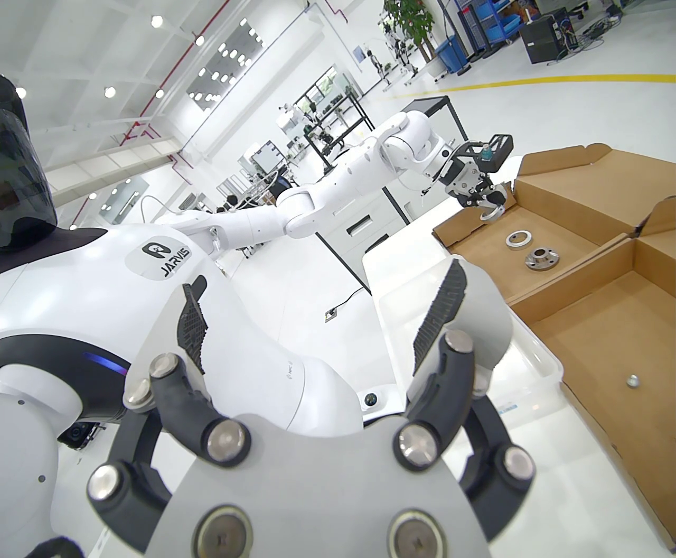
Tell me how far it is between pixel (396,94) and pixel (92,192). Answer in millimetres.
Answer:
~5619 millimetres
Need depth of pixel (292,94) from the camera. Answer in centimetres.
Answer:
~507.1 centimetres
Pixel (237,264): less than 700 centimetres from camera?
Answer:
yep
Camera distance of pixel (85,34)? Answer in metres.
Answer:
~3.022 metres
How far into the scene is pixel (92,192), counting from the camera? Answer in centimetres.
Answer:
~427.4 centimetres
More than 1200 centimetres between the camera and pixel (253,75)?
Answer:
nope
